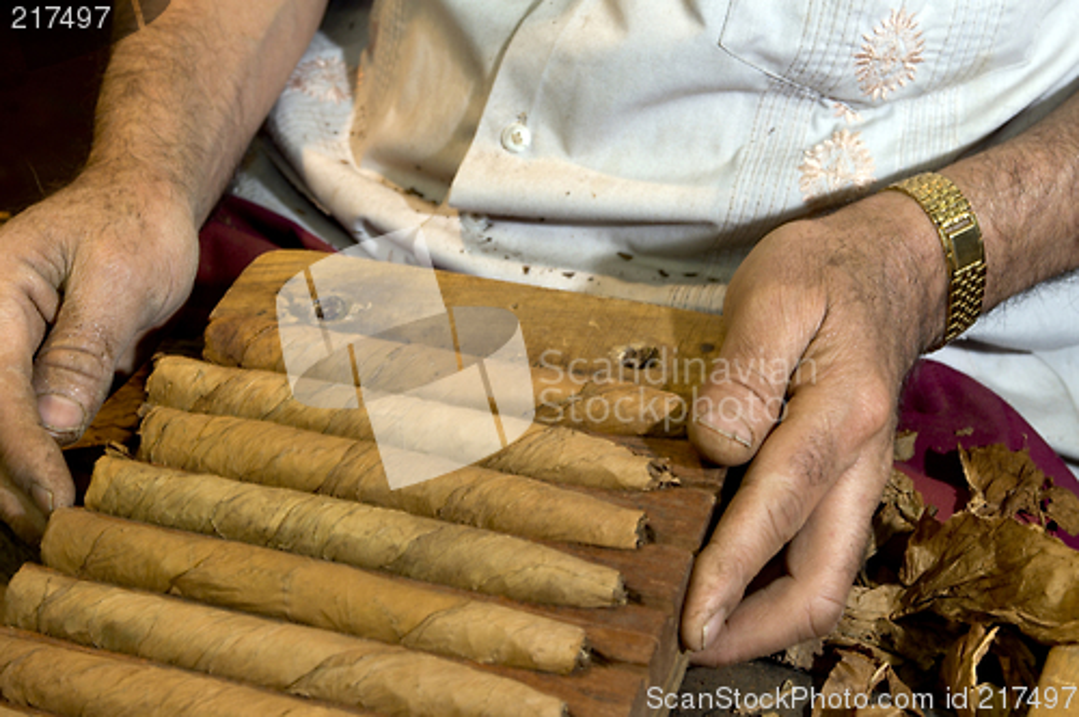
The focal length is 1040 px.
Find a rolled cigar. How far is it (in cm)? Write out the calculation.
Location: (305, 592)
Edge pixels: (46, 536), (585, 653)
Span in pixels = √((585 - 46)² + (653 - 536)²) = 552 px
Real span ≈ 14.9 cm
Distance = focal length · real span / span in pixels = 1040 · 14.9 / 552 = 28.1 cm
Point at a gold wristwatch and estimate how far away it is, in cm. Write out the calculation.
Location: (954, 247)
Edge pixels: (933, 173), (970, 327)
Span in pixels = √((970 - 933)² + (327 - 173)²) = 158 px
Real span ≈ 5.4 cm
Distance = focal length · real span / span in pixels = 1040 · 5.4 / 158 = 35.5 cm
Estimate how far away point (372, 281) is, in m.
0.368
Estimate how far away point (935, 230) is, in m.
0.354
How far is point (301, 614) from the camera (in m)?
0.279
